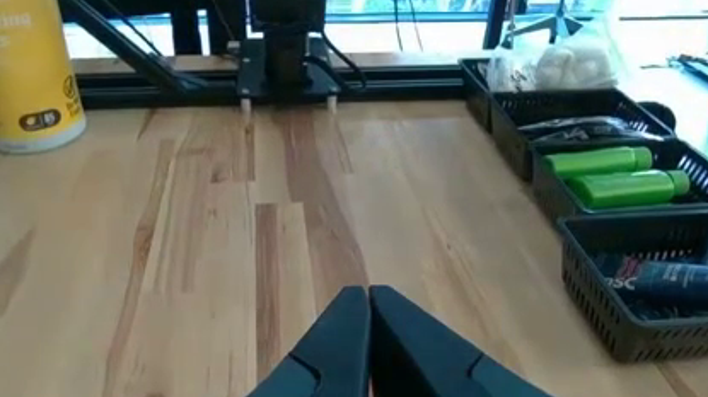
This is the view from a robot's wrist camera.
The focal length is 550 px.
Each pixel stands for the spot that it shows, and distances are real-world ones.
Could you work out the distance between the point at [16, 183] and the point at [63, 17]? Reply in plain English.
The straight-line distance between the point at [16, 183] and the point at [63, 17] is 0.209 meters.
How far away does the point at [568, 319] sit from the point where this was shot? Reply in plain English.
From the viewpoint of this photo, the point at [568, 319] is 0.413 meters away.
Depth of the point at [103, 24] from the viewer? Reply in plain English.
The range from the camera to the point at [103, 24] is 0.621 meters.
So how far away from us is the point at [63, 17] in this picture? Reply in plain English.
In this image, the depth of the point at [63, 17] is roughly 0.610 meters.
Distance from the point at [103, 24] to the point at [372, 58]? Reply in plain English.
From the point at [372, 58] to the point at [103, 24] it is 0.374 meters.
